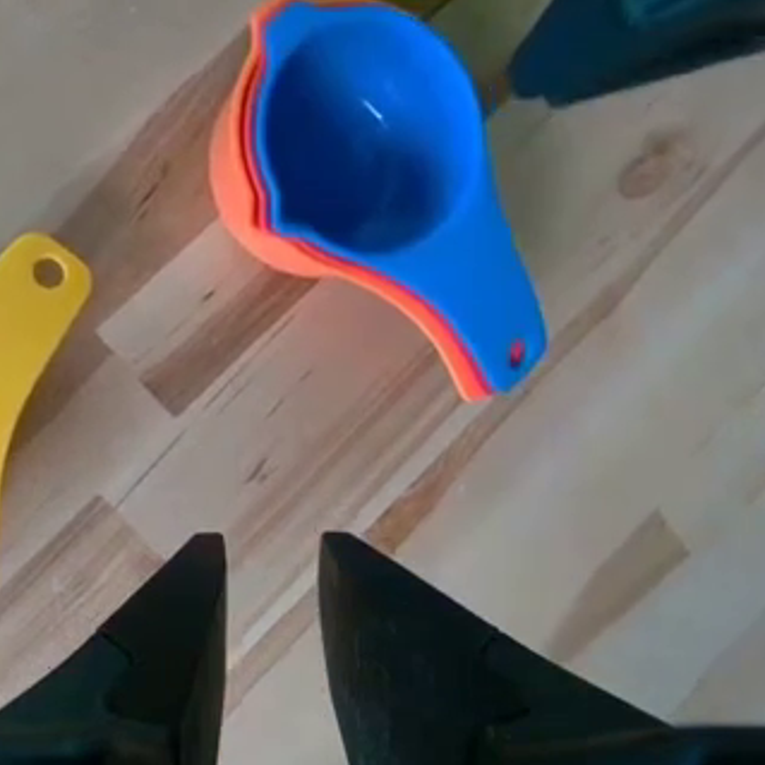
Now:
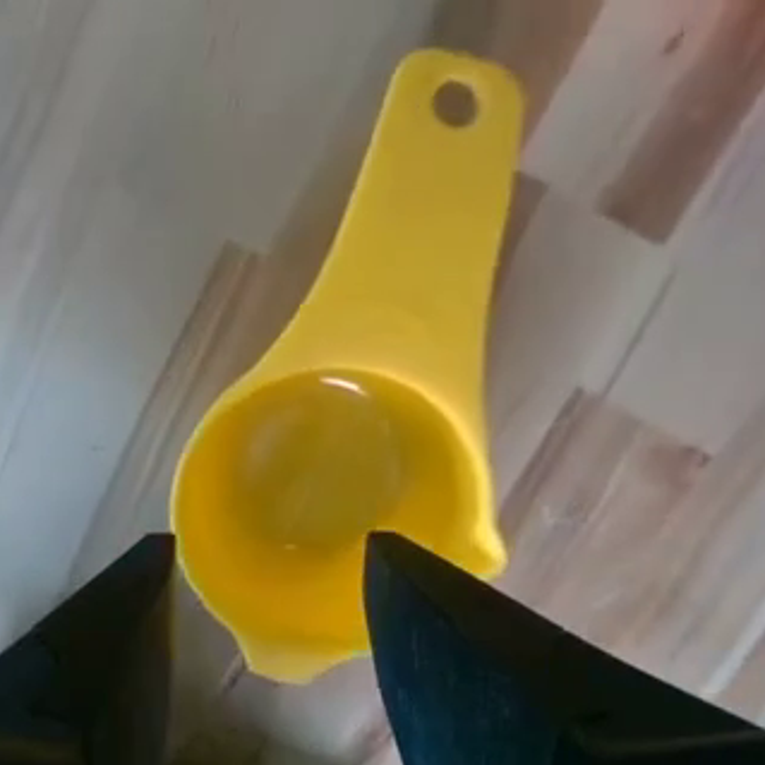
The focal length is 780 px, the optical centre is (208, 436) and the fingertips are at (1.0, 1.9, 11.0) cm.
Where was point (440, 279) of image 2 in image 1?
out of view
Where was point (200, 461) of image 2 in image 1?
out of view
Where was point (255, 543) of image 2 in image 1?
out of view
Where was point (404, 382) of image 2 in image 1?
out of view
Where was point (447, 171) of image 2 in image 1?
[27, 307]
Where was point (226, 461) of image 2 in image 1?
out of view
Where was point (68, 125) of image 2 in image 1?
out of view
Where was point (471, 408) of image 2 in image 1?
out of view
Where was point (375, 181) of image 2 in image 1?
out of view
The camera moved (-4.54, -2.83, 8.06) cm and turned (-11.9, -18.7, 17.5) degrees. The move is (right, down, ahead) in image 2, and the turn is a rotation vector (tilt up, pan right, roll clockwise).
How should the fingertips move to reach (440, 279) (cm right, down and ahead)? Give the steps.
In image 1: out of view, so can't triangulate
Depth ≈ 16.1 cm
Right of the camera = (x - centre x) × depth / focal length = (440 - 208) × 16.1 / 780 = 4.8 cm
Down from the camera = (y - centre y) × depth / focal length = (279 - 436) × 16.1 / 780 = -3.2 cm
From the fingertips = (right, down, depth) - fingertips = (4.8, -3.2, 16.1) - (1.0, 1.9, 11.0) = (3.8, -5.1, 5.1) cm
Would the fingertips close on that exact spot? no
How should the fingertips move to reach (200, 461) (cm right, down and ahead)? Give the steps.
In image 1: out of view, so can't triangulate
Depth ≈ 17.7 cm
Right of the camera = (x - centre x) × depth / focal length = (200 - 208) × 17.7 / 780 = -0.2 cm
Down from the camera = (y - centre y) × depth / focal length = (461 - 436) × 17.7 / 780 = 0.6 cm
From the fingertips = (right, down, depth) - fingertips = (-0.2, 0.6, 17.7) - (1.0, 1.9, 11.0) = (-1.2, -1.3, 6.7) cm
Would the fingertips close on that exact spot? no
